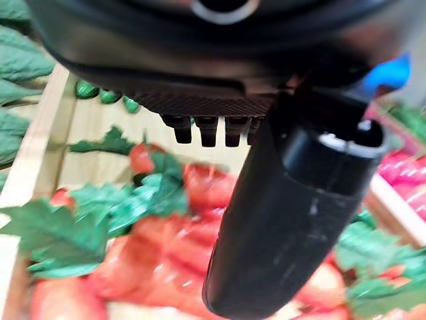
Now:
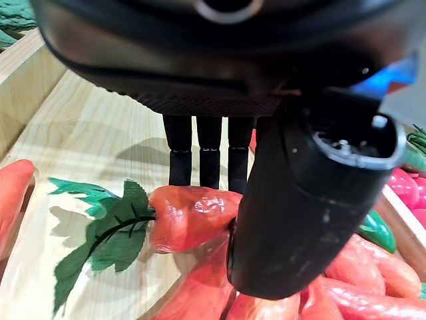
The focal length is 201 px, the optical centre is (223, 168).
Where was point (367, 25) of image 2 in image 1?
on the gripper
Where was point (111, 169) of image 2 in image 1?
hidden
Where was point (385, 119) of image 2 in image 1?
on the gripper
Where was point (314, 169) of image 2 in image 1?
on the gripper
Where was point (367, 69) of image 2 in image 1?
on the gripper
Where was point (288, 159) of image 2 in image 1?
on the gripper
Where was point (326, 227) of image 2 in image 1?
on the gripper
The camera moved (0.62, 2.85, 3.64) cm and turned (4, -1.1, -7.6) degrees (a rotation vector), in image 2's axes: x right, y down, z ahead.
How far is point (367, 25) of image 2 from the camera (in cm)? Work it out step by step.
Match in image 1: it moves with the camera, so can't triangulate
Estimated depth ≈ 4.1 cm
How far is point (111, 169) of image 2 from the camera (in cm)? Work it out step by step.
Match in image 1: hidden, so can't triangulate
Estimated depth ≈ 16.8 cm
